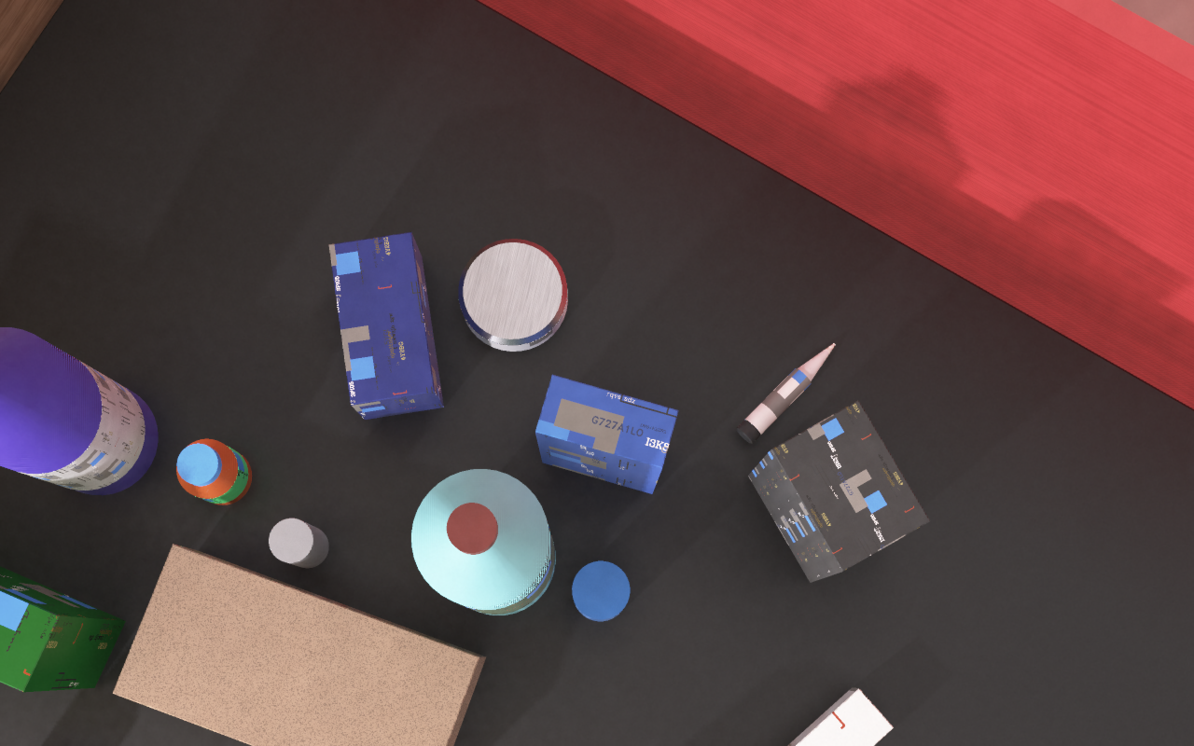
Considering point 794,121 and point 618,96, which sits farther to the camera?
point 794,121

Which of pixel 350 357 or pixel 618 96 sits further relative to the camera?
pixel 618 96

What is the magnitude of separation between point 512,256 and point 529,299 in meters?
0.037

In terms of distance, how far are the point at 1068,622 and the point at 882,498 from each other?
0.253 meters

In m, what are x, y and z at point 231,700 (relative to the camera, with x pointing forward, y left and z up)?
(1.207, 0.262, -0.235)

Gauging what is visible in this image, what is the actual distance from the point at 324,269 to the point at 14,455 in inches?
13.15

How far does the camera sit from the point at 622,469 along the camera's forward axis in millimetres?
1208

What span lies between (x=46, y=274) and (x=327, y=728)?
0.437 metres

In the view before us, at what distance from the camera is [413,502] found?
131.3 cm

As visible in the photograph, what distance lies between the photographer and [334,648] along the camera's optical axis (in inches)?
47.79

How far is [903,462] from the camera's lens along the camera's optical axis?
1.320 m

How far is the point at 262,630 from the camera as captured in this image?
121.6cm

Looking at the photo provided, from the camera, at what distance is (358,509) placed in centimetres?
131.2

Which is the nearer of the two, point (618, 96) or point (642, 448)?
point (642, 448)

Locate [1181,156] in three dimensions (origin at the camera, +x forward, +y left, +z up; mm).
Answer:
(1125, -390, 145)

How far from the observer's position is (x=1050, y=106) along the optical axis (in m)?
1.165

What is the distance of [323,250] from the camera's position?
53.02 inches
